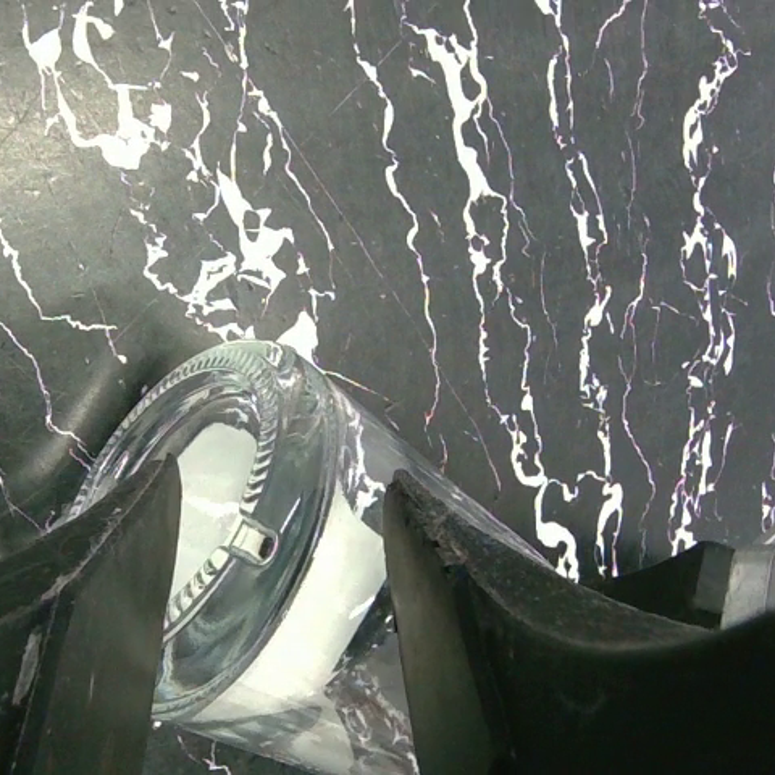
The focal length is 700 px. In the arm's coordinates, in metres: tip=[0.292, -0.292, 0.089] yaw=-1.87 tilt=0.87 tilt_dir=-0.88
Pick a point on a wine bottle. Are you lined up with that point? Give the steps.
Wine bottle: at (262, 533)
Going straight down, the gripper lands at: (171, 428)
Error right in the picture ≈ 0.000 m
Error up in the picture ≈ -0.015 m
Picture right, in the arm's axes = (cos(yaw), sin(yaw)) = (cos(-1.87), sin(-1.87)) = (-0.295, -0.956)
Picture up, in the arm's axes = (-sin(yaw), cos(yaw)) = (0.956, -0.295)
Move = error right · picture right + error up · picture up = 0.000 · (-0.295, -0.956) + (-0.015) · (0.956, -0.295) = (-0.014, 0.004) m
Target = tip + move = (0.292, -0.292) + (-0.014, 0.004) = (0.278, -0.288) m
Distance to move = √((-0.014)² + 0.004²) = 0.015 m
Lined up (within 0.02 m)? 0.015 < 0.02, so yes
